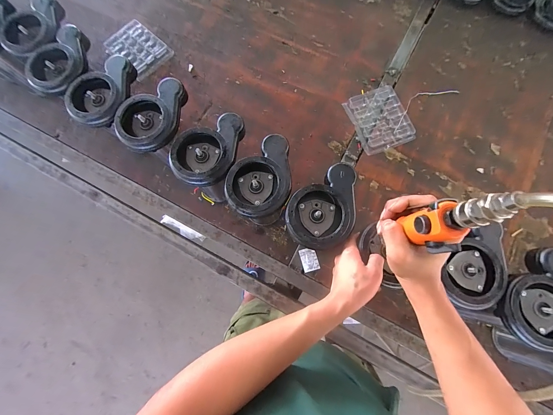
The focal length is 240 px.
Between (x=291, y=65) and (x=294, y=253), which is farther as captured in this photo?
(x=291, y=65)

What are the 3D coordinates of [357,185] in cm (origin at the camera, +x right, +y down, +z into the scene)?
(21.5, -5.8, 64.1)

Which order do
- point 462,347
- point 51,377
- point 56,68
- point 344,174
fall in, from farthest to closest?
point 51,377 → point 56,68 → point 344,174 → point 462,347

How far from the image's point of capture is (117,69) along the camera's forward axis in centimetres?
52.3

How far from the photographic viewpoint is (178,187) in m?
0.659

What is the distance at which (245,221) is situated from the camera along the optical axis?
2.029ft

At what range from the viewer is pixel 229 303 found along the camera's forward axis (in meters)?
1.414

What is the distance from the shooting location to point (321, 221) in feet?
1.462

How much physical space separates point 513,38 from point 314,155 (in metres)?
0.740

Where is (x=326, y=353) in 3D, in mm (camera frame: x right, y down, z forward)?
(88, 258, 426)

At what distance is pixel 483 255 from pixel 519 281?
0.068 m

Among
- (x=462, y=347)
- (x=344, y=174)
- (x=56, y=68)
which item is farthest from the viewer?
(x=56, y=68)

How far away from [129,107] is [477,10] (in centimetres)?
106.5

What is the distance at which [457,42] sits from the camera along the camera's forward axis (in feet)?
2.424

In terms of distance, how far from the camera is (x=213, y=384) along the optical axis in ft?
0.877

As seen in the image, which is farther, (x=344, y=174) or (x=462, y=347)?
(x=344, y=174)

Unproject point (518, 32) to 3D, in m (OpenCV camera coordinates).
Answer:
(0.750, -0.542, 0.746)

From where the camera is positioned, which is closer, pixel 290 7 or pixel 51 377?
pixel 290 7

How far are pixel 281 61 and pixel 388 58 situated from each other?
1.062 feet

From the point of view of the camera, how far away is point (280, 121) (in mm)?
688

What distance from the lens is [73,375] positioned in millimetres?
1282

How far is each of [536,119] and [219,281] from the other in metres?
1.442

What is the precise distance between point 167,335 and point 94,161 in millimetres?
1059
